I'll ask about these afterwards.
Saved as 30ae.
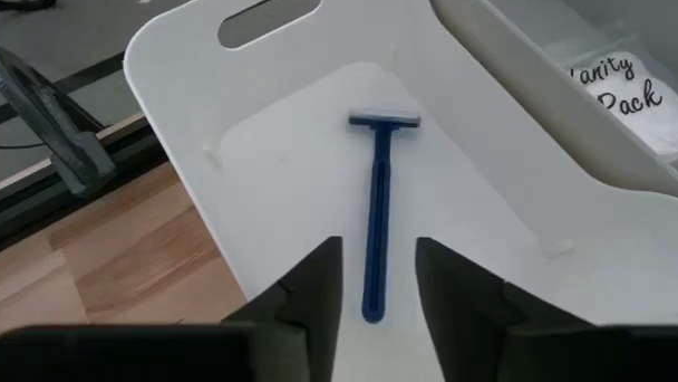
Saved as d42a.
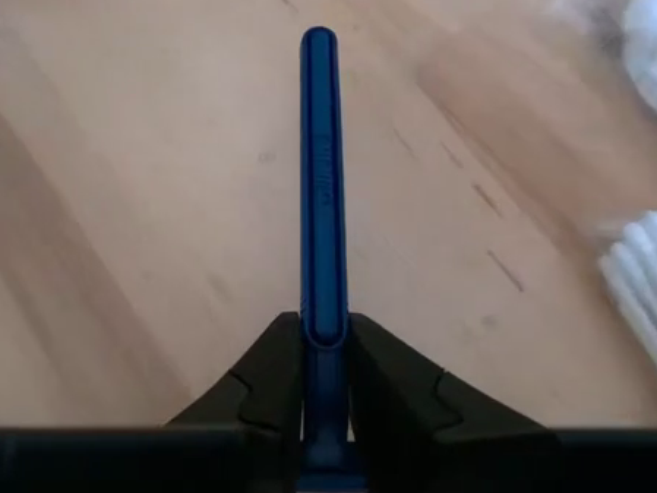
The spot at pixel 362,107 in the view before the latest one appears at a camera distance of 22 centimeters.
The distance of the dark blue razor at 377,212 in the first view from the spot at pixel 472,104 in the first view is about 7 centimeters.
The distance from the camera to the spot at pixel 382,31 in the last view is 16 centimeters.
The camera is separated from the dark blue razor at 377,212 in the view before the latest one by 19 centimeters.
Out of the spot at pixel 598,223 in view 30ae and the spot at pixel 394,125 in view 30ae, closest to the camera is the spot at pixel 598,223 in view 30ae.
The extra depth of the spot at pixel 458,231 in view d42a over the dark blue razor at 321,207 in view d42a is 4 centimeters.
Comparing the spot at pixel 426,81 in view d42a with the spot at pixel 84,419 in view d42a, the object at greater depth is the spot at pixel 426,81 in view d42a.
